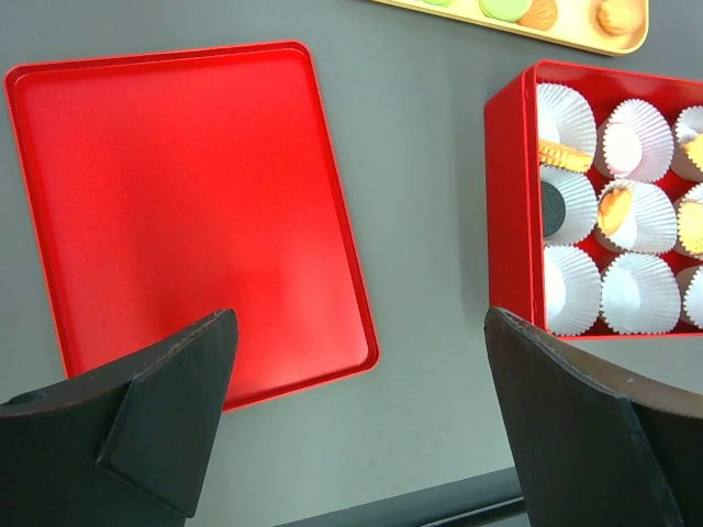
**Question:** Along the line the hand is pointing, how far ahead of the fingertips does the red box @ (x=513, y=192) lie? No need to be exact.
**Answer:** 6 inches

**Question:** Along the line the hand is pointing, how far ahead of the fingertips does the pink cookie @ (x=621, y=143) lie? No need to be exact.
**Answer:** 9 inches

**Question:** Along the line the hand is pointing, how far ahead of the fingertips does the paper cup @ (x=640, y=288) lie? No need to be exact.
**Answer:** 5 inches

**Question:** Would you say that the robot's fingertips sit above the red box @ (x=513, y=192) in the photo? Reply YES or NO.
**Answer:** NO

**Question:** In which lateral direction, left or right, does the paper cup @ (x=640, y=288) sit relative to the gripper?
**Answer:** Right

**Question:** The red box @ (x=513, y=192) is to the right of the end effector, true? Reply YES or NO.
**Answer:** YES

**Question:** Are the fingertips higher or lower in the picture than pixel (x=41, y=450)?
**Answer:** Higher

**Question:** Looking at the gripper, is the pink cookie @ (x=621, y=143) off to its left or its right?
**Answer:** Right

